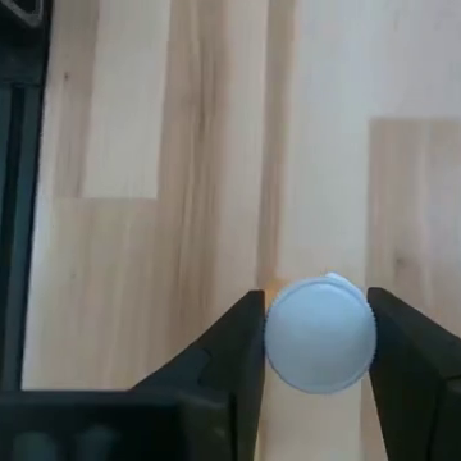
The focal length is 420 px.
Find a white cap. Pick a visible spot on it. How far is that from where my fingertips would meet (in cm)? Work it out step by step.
Where the fingertips would meet: pixel (301, 303), depth ≈ 10.9 cm
White cap: pixel (319, 327), depth ≈ 9.8 cm
Ahead = object depth - fingertip depth = 9.8 - 10.9 = -1.1 cm
Right of the fingertips ≈ 0.3 cm
Down from the fingertips ≈ 0.4 cm
Total distance = sqrt(ahead^2 + right^2 + down^2) = sqrt((-1.1)^2 + 0.3^2 + 0.4^2) = 1.2 cm
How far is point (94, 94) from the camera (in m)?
0.182
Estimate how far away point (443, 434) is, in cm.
6.1
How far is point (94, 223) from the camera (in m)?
0.178
